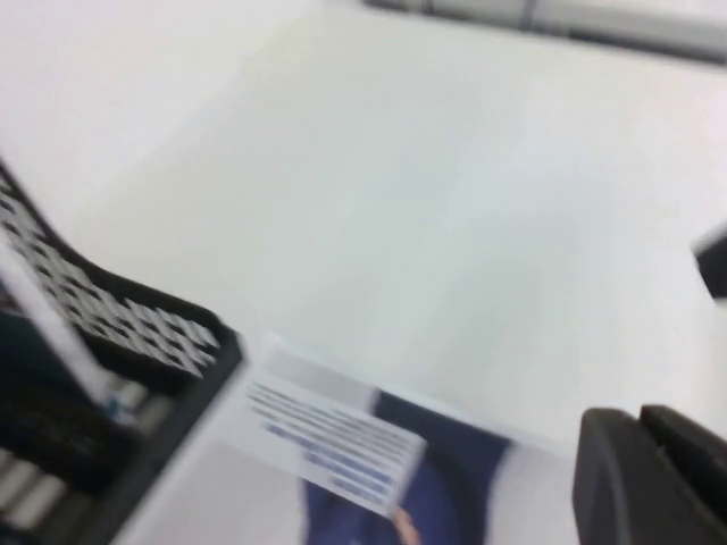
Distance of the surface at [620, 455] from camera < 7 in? yes
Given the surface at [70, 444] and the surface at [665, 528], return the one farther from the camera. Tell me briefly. The surface at [70, 444] is the farther one.
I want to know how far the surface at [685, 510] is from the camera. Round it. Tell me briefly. Depth: 3 in.
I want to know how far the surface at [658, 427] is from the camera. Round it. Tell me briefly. I'd estimate 4 in.
